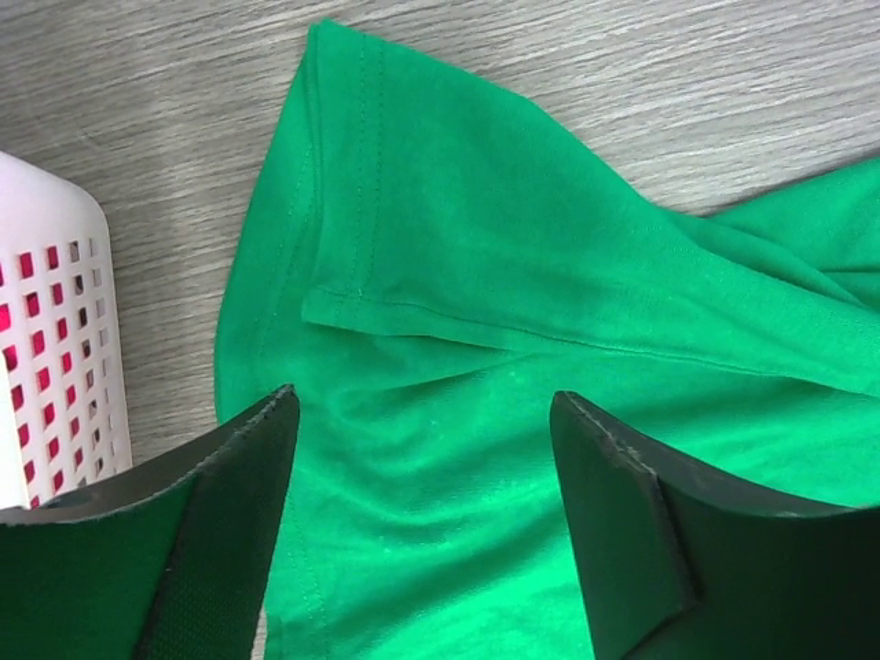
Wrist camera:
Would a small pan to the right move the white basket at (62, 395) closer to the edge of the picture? yes
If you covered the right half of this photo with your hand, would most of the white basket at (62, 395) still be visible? yes
